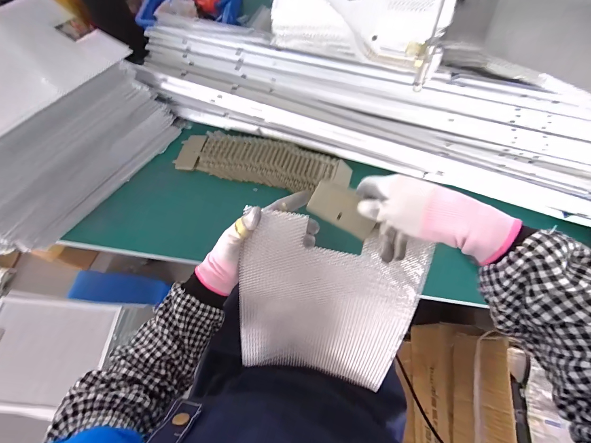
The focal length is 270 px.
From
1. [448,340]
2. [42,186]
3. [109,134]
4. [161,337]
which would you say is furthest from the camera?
[448,340]

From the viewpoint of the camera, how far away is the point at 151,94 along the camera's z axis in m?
0.519

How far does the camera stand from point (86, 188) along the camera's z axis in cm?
51.4

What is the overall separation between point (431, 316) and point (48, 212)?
1.334m

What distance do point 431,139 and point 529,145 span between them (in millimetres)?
172

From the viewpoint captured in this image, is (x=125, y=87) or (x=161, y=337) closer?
(x=161, y=337)

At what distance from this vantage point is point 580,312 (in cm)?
21.2

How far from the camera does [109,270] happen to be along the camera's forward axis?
140.2cm

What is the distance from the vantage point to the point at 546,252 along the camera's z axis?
0.702 feet

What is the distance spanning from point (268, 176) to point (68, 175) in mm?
342

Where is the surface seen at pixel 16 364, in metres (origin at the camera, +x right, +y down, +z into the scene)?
(-0.802, 0.412, 0.787)

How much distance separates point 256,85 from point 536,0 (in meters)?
0.502

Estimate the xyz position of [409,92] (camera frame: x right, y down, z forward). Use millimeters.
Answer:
(206, -232, 490)

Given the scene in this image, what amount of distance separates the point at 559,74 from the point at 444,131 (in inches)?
8.03

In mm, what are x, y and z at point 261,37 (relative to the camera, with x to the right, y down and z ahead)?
(-65, -355, 528)

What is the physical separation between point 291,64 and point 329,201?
1.076 feet

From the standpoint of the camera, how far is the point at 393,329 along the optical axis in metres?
0.413

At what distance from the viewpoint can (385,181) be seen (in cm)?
30.9

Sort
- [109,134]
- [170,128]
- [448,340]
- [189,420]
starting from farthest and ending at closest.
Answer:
[448,340] > [170,128] > [109,134] > [189,420]

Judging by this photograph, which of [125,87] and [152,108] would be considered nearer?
[125,87]

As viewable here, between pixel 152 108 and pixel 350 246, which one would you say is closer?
pixel 350 246

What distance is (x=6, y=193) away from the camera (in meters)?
0.421

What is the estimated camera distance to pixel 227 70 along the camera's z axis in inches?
21.23
